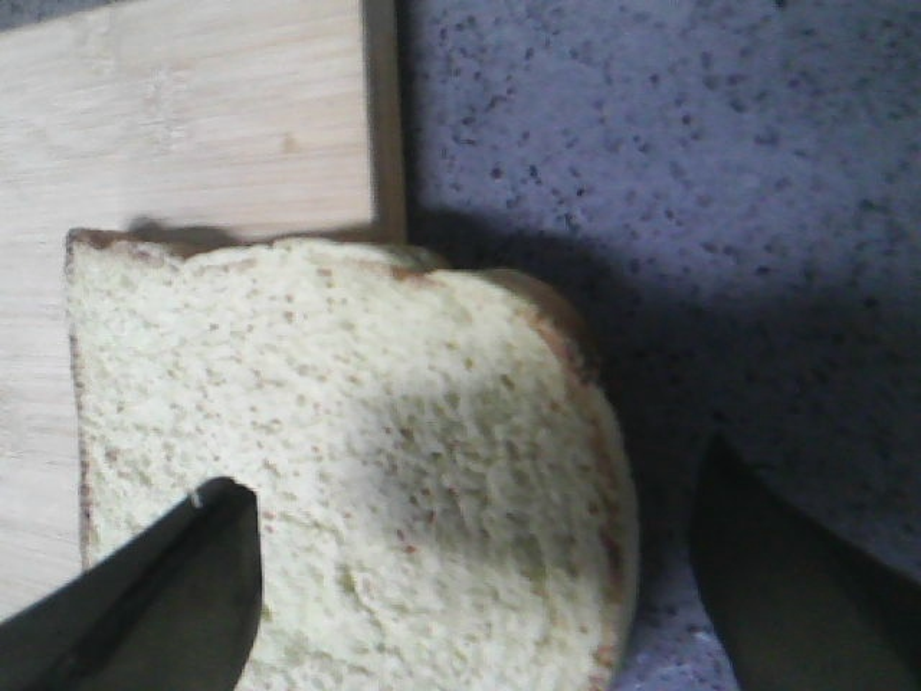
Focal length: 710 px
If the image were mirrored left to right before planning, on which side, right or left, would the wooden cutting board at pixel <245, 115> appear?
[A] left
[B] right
B
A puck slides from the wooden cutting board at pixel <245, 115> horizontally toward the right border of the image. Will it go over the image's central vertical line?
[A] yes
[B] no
A
